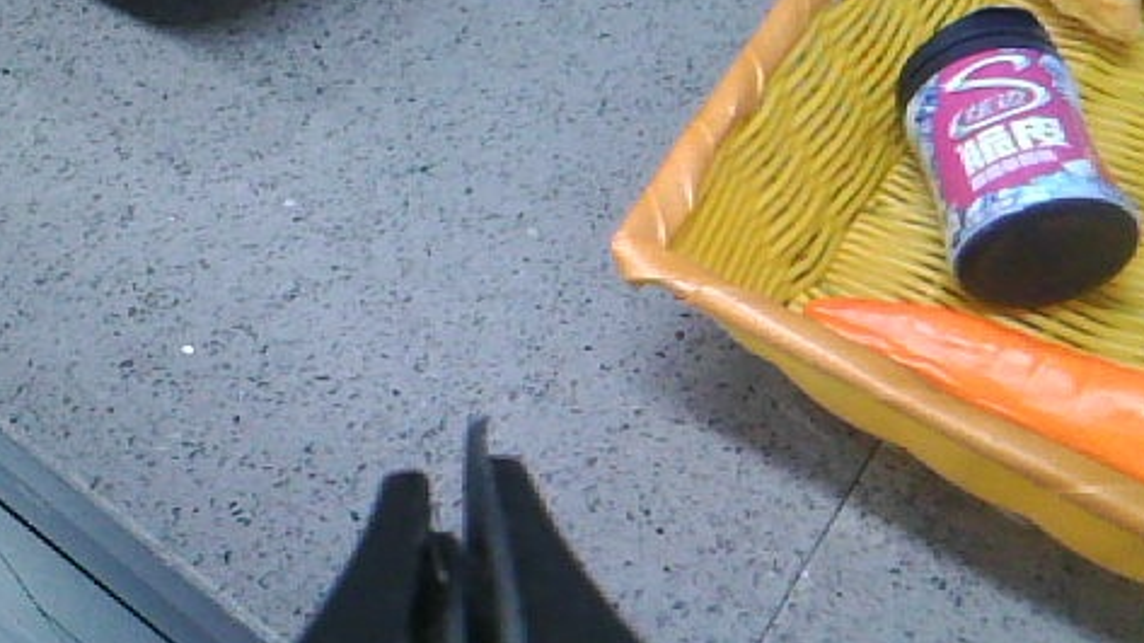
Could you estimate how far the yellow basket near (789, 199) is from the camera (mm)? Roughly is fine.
Around 342 mm
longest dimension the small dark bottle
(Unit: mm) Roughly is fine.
Around 85 mm
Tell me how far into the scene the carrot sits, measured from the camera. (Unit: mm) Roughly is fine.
Around 287 mm
